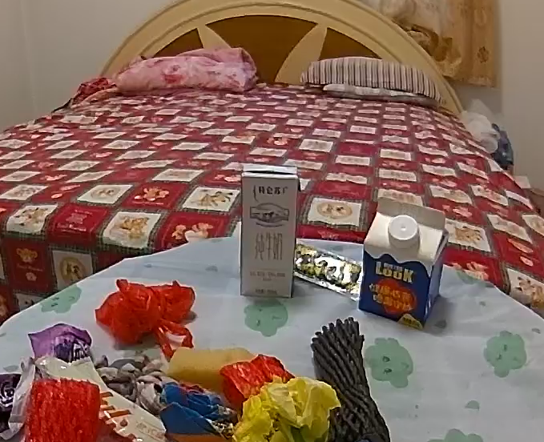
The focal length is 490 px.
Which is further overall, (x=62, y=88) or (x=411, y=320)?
(x=62, y=88)

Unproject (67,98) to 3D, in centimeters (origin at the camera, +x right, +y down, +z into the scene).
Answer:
(-120.3, -78.8, 280.6)

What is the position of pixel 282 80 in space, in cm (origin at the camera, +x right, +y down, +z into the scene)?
(8.0, -72.8, 251.8)

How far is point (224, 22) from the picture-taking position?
2467 millimetres

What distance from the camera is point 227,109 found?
1.733 m

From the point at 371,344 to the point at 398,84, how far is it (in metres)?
1.867

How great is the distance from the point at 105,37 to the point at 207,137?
5.874 ft

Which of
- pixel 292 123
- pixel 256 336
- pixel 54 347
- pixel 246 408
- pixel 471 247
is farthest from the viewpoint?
pixel 292 123

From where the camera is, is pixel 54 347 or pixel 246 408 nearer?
pixel 246 408

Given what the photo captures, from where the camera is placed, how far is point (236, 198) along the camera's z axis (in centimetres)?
77.1

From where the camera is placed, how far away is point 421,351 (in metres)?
0.431

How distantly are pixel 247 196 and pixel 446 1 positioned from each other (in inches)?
88.69

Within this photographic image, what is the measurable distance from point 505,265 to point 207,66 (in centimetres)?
182.3

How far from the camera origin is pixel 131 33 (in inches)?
101.13

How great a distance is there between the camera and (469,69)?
89.99 inches

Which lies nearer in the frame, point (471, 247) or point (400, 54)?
point (471, 247)

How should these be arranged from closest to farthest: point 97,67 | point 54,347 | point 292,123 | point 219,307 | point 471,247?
point 54,347 < point 219,307 < point 471,247 < point 292,123 < point 97,67

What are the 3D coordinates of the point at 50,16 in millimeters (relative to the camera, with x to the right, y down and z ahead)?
(-1248, -1310, 2644)

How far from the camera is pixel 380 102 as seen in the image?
205.2cm

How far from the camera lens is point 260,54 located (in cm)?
249.3

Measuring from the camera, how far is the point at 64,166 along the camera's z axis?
1.041m

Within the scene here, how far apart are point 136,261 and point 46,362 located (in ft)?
0.904

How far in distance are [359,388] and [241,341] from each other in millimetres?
125
